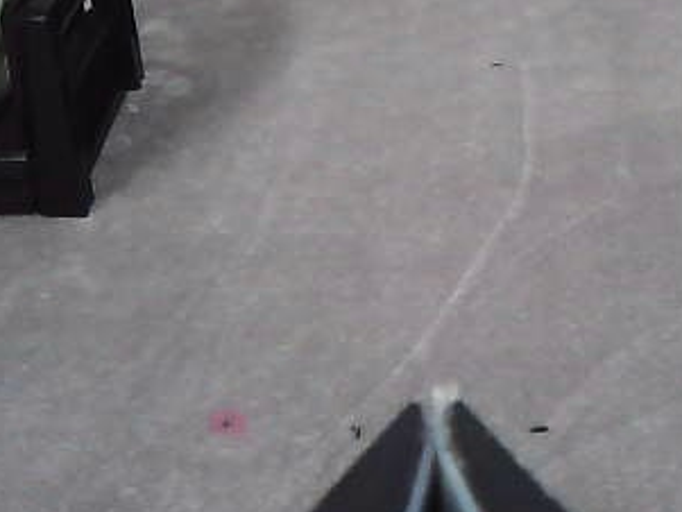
**Question:** The surface at (x=540, y=506) is how far from the camera? Report lengths in cm. Round it.
**Answer:** 10

**Question:** Give me the range from the camera to the surface at (x=601, y=121). Report lengths in cm. Round it.
**Answer:** 44

**Question:** The surface at (x=377, y=177) vs the surface at (x=53, y=361): is the first one nearer the camera? Reply YES or NO.
**Answer:** NO.

**Question:** I need to know if the surface at (x=50, y=506) is closer than 60 cm to the camera. Reply YES or NO.
**Answer:** YES.

